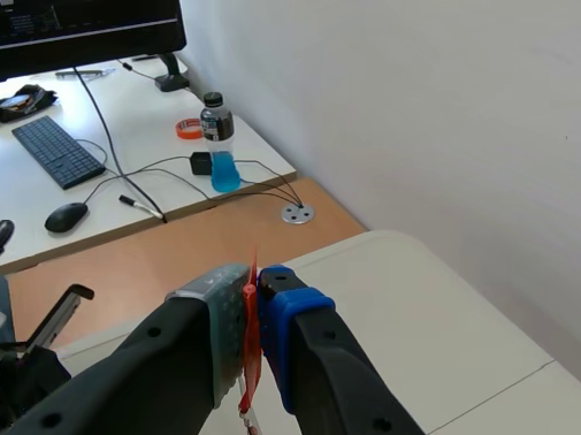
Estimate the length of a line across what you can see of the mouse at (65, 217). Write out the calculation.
Real span ≈ 9.2 cm
Opposite edges: (48, 229), (84, 205)
Apparent span = √((84 - 48)² + (229 - 205)²) = 43 px
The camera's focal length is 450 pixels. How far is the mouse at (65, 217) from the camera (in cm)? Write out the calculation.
Depth = focal length × real span / apparent span = 450 × 9.2 / 43 = 96.3 cm
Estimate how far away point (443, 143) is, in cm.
68.6
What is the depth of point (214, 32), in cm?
131.4
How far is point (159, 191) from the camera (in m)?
1.059
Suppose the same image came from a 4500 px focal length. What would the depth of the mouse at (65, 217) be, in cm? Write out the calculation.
Depth = focal length × real span / apparent span = 4500 × 9.2 / 43 = 962.8 cm
